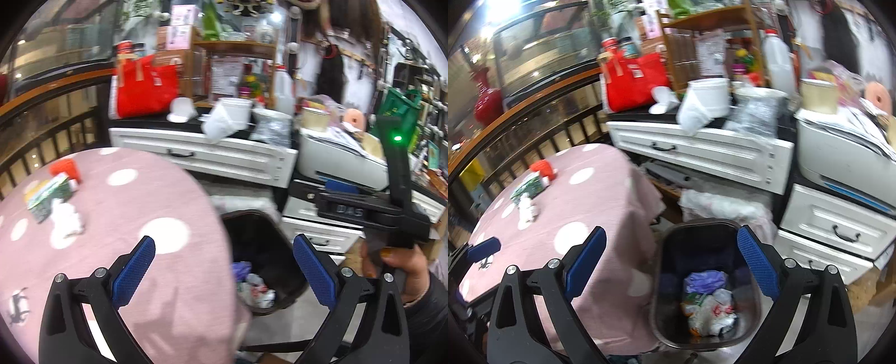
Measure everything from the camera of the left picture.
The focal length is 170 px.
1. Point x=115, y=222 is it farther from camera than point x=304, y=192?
Yep
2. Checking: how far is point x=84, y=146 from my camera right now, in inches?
38.9
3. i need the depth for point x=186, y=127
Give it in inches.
22.2
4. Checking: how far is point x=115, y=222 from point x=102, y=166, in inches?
9.2
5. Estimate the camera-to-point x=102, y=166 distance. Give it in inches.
14.7
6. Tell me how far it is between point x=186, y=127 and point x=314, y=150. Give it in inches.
16.9
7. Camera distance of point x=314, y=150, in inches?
18.3
